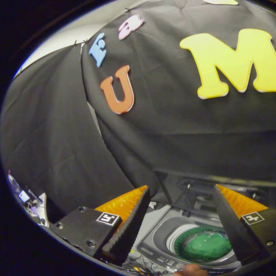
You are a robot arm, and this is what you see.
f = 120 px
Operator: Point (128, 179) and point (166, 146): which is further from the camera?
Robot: point (128, 179)
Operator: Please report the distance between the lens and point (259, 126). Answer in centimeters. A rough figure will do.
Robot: 29
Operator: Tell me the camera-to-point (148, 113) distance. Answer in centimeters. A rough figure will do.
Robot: 64
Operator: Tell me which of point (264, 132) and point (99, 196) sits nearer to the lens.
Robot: point (264, 132)
